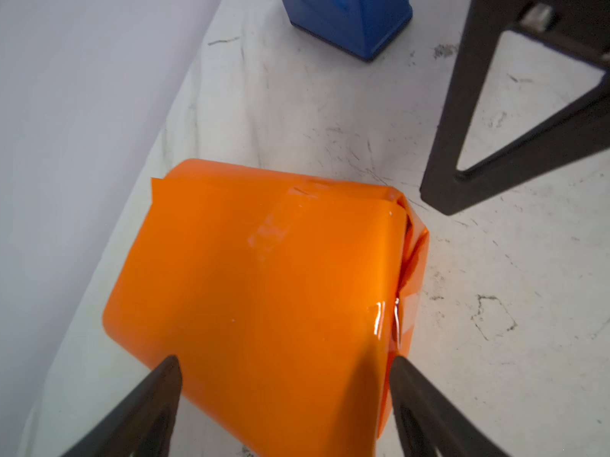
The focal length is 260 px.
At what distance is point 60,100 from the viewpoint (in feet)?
0.974

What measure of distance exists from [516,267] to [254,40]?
39.7 centimetres

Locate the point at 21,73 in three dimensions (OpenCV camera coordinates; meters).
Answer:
(-0.320, -0.163, 0.265)

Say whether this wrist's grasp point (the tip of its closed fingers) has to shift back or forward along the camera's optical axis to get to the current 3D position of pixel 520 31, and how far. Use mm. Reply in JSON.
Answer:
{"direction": "back", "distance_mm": 18}

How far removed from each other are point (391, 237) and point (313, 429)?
8.7 centimetres

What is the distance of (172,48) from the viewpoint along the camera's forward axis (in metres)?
0.400

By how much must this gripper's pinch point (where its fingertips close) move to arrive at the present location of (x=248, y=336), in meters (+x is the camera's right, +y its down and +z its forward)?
(-0.023, 0.004, 0.043)

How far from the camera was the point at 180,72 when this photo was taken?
415mm

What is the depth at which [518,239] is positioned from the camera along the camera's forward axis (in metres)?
0.177

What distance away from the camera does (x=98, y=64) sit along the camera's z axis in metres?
0.322

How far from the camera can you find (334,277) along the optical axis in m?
0.126

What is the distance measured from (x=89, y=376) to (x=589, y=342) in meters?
0.440

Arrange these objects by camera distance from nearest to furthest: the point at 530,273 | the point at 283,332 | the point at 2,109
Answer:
the point at 283,332
the point at 530,273
the point at 2,109

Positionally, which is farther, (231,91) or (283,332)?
(231,91)

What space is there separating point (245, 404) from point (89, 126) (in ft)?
1.275

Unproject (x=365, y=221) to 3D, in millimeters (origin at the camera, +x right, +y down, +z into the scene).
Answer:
(28, -3, 127)

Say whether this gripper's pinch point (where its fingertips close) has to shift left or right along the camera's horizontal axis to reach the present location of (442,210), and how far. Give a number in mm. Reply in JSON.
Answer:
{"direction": "right", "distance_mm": 67}

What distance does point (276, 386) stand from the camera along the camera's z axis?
4.89 inches

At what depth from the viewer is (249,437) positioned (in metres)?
0.125

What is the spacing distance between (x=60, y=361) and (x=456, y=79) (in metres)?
0.477

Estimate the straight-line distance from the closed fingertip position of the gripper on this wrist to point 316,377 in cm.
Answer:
3.0

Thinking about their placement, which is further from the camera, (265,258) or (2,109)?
(2,109)

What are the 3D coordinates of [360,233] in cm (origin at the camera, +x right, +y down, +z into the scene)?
(2.6, 0.2, 12.6)

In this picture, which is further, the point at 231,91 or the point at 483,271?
the point at 231,91

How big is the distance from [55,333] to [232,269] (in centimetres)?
36.2

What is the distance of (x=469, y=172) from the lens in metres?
0.111

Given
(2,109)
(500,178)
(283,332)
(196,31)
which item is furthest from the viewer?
(196,31)
